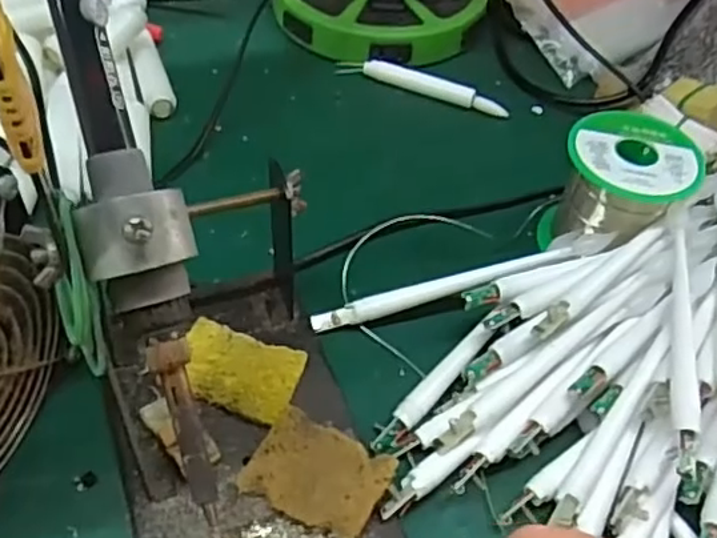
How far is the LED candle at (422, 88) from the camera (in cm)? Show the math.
Opposite edges: (337, 62), (507, 110)
Actual size ≈ 12.1 cm
Size in the image = √((507 − 337)² + (110 − 62)²) = 177 px
Focal length ≈ 750 px
Depth = focal length × actual size ÷ size in the image = 750 × 12.1 ÷ 177 = 51.3 cm
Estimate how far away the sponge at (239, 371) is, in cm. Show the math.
Opposite edges: (185, 337), (301, 377)
Actual size ≈ 5.6 cm
Size in the image = √((301 − 185)² + (377 − 337)²) = 123 px
Depth = focal length × actual size ÷ size in the image = 750 × 5.6 ÷ 123 = 34.1 cm
